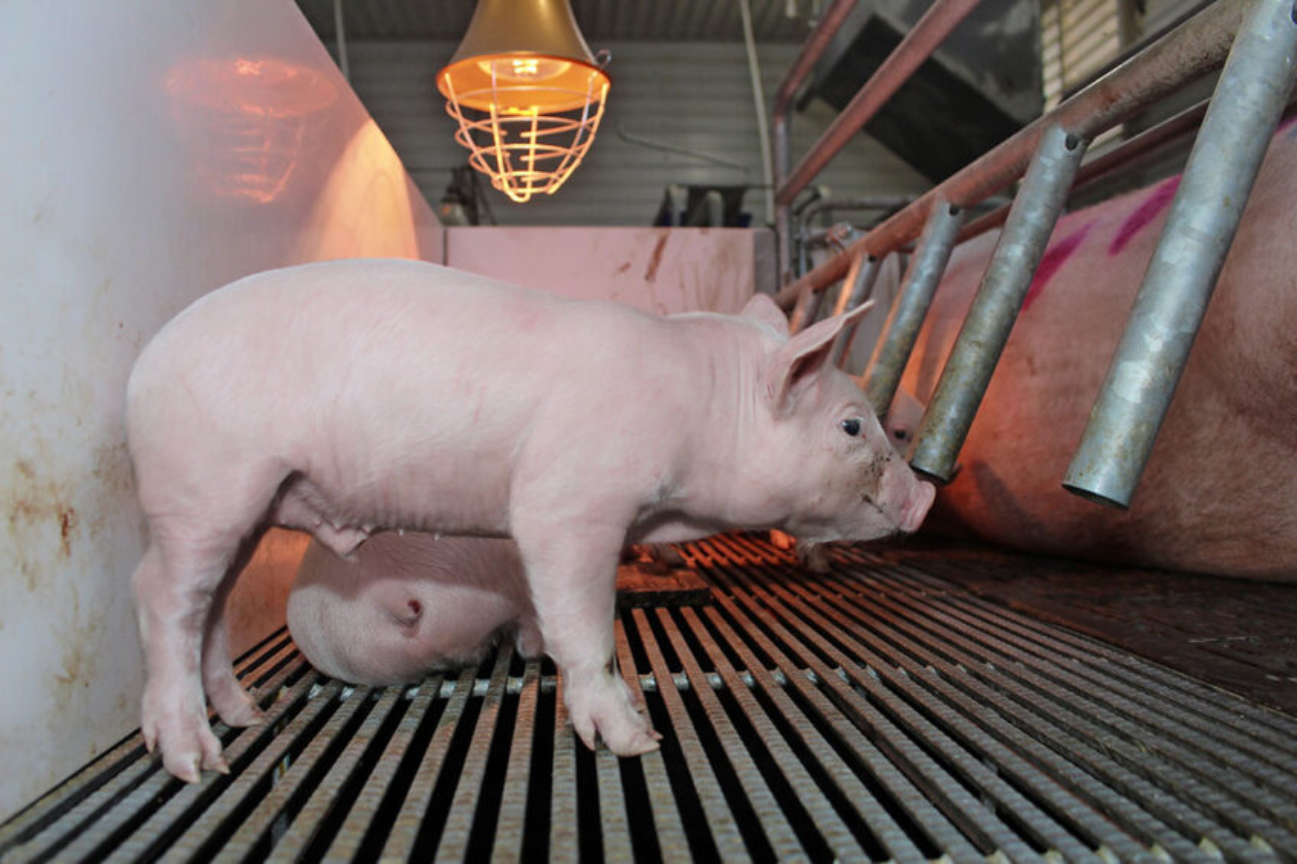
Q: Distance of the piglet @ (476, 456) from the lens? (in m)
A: 0.638
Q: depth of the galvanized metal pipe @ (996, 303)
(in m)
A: 0.804
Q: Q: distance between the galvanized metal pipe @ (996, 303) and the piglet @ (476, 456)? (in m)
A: 0.382
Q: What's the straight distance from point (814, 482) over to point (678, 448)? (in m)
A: 0.098
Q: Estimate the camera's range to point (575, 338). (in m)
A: 0.646
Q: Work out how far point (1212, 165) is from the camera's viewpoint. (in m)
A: 0.642
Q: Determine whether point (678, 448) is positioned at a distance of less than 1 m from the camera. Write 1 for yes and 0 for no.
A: 1
